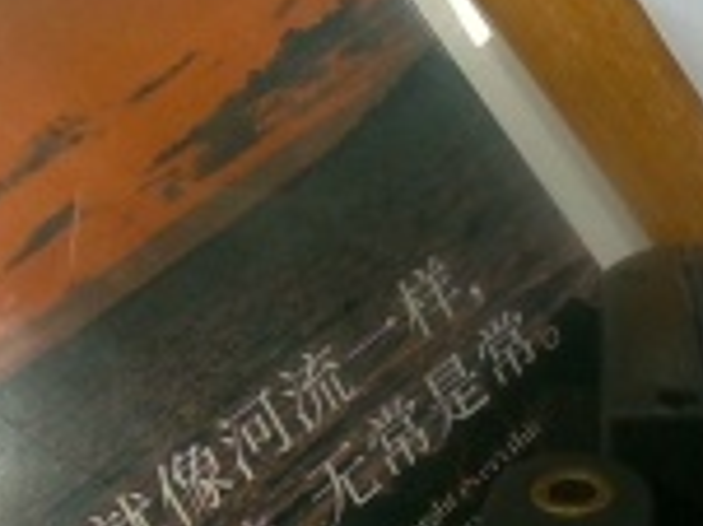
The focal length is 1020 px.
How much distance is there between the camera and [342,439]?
10.2cm

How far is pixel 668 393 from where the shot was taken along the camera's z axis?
76mm

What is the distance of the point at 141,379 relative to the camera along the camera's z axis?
101 millimetres

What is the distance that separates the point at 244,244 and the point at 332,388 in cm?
1.7

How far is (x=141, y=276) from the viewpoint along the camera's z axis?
103mm

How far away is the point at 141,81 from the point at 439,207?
32 mm

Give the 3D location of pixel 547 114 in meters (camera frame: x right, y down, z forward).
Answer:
(0.023, -0.017, 0.115)

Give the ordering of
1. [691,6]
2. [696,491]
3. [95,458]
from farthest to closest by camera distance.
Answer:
1. [691,6]
2. [95,458]
3. [696,491]

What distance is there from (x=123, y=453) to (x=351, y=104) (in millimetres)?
41

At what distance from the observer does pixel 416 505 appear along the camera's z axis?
10.1 cm

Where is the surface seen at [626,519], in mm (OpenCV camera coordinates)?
(18, 17, 64)

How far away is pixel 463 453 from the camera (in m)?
0.10

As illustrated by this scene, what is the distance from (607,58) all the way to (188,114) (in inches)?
1.77

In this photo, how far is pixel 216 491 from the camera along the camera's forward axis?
100 millimetres

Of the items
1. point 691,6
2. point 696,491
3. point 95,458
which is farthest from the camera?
point 691,6

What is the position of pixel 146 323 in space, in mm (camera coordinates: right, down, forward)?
(-19, 6, 103)

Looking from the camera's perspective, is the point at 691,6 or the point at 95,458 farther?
the point at 691,6

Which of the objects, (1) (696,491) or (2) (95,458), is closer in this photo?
(1) (696,491)

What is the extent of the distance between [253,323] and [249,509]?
0.02 metres

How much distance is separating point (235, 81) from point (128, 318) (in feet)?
0.08

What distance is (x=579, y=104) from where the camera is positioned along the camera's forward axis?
0.11 metres

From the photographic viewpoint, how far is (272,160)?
106 mm
